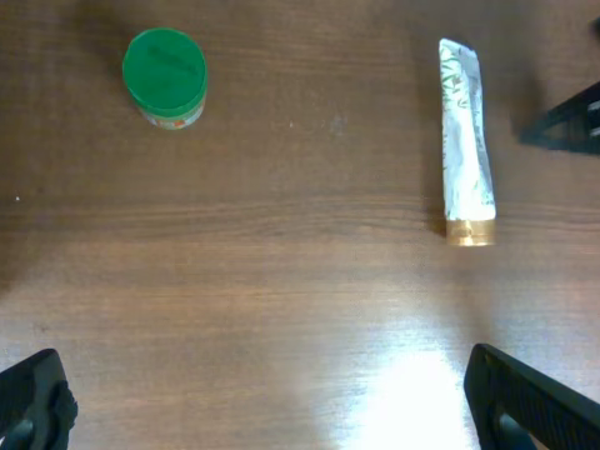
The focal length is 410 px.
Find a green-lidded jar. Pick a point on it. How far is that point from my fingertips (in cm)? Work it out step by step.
Where the fingertips would meet: pixel (264, 369), depth ~ 9.5 cm
Green-lidded jar: pixel (163, 61), depth ~ 32.2 cm
Ahead = object depth - fingertip depth = 32.2 - 9.5 = 22.7 cm
Right of the fingertips ~ -8.3 cm
Down from the fingertips ~ -16.4 cm
Distance = sqrt(ahead**2 + right**2 + down**2) = sqrt(22.7**2 + (-8.3)**2 + (-16.4)**2) = 29.2 cm
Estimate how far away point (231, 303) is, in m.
0.422
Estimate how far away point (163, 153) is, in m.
0.406
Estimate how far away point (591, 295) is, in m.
0.494
